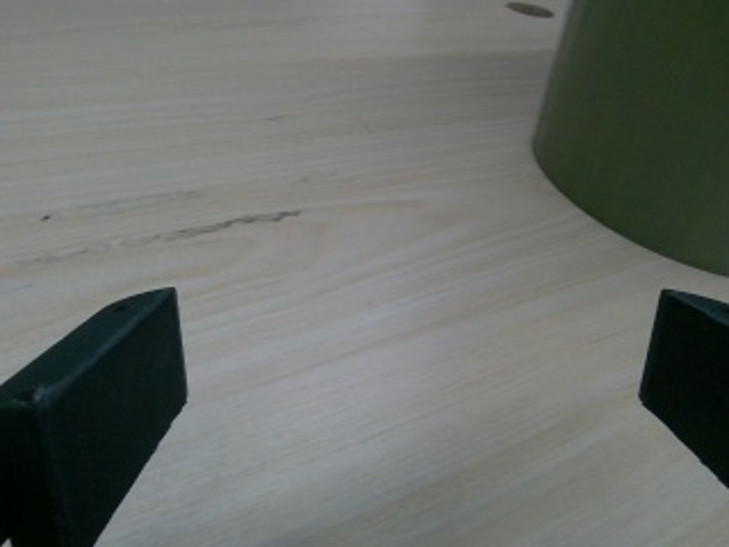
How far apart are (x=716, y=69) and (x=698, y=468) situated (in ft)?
0.425

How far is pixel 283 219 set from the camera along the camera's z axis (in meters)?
0.203

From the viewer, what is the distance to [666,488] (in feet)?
0.444

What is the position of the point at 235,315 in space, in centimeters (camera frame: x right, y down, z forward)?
(-4.3, 1.4, 16.4)

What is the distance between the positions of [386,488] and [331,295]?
70 mm

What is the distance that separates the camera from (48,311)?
6.21 inches

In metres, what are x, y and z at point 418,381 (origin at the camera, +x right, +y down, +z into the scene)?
(0.016, 0.033, 0.152)

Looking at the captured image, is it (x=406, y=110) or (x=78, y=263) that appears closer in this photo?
(x=78, y=263)

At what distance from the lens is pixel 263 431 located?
135 mm

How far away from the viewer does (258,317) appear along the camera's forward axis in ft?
0.539

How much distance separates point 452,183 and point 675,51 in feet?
0.329

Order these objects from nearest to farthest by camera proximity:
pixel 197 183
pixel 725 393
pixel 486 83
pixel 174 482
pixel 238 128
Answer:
pixel 725 393, pixel 174 482, pixel 197 183, pixel 238 128, pixel 486 83

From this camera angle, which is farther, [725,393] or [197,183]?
[197,183]

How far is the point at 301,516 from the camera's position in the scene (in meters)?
0.120

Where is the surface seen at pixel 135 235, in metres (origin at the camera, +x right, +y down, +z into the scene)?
(-0.087, -0.014, 0.188)

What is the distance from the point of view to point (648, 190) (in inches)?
7.96

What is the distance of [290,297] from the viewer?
0.173 m

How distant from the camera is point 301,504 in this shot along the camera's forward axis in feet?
0.402

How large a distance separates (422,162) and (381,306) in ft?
0.333

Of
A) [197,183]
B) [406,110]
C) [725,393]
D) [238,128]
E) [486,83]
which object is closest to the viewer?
[725,393]

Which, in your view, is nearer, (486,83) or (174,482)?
(174,482)

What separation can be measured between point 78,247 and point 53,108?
4.52 inches

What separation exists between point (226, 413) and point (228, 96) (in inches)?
7.87
